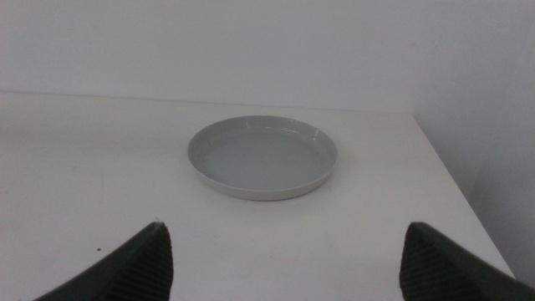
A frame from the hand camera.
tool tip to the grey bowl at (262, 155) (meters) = 0.36
